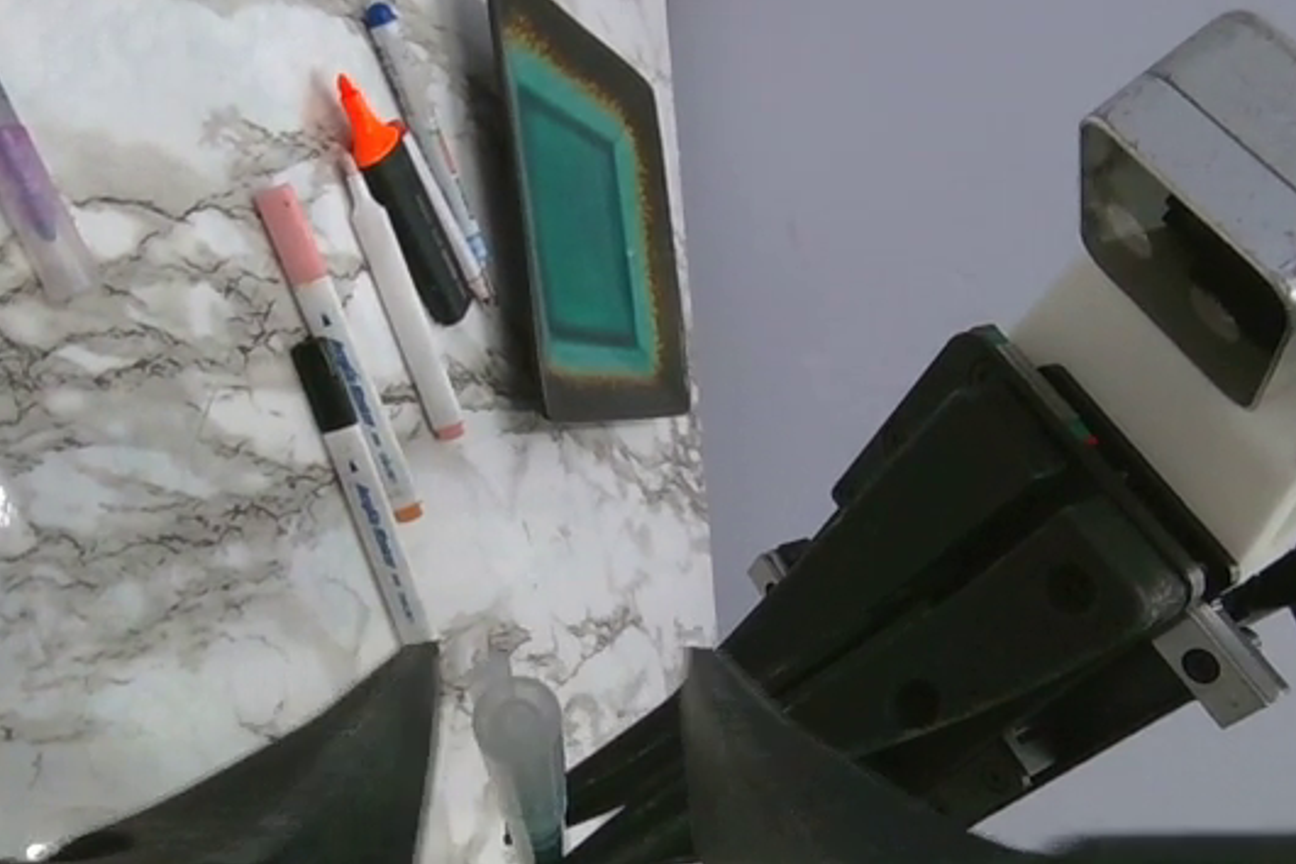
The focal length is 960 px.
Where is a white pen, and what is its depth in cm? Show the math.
Position in the image: (369, 223)
Edge pixels: (343, 152), (455, 438)
Span in the image = √((455 − 343)² + (438 − 152)²) = 307 px
Actual span ≈ 11.3 cm
Depth = focal length × actual span / span in the image = 960 × 11.3 / 307 = 35.3 cm
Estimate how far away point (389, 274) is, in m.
0.356
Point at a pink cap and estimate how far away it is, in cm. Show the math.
Position in the image: (279, 206)
Edge pixels: (272, 189), (311, 281)
Span in the image = √((311 − 272)² + (281 − 189)²) = 100 px
Actual span ≈ 3.0 cm
Depth = focal length × actual span / span in the image = 960 × 3.0 / 100 = 28.8 cm
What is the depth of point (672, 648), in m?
0.627
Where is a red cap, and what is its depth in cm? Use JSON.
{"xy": [377, 137], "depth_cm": 34.5}
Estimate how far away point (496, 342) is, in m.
0.442
